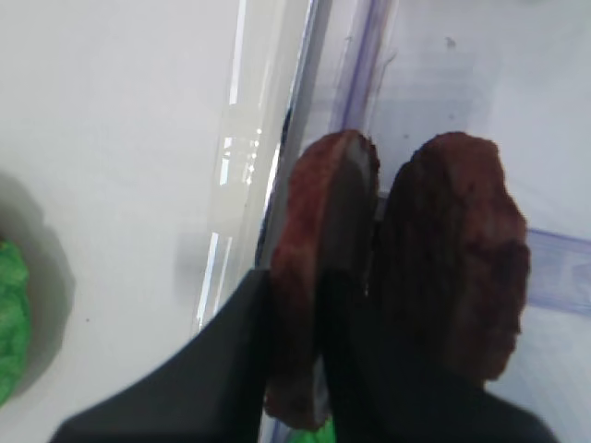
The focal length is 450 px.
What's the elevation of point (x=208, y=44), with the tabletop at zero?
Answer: Its height is 0.0 centimeters.
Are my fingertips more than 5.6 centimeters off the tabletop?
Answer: yes
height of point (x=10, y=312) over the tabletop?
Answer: It's 2.3 centimeters up.
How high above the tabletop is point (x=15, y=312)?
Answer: It's 2.3 centimeters up.
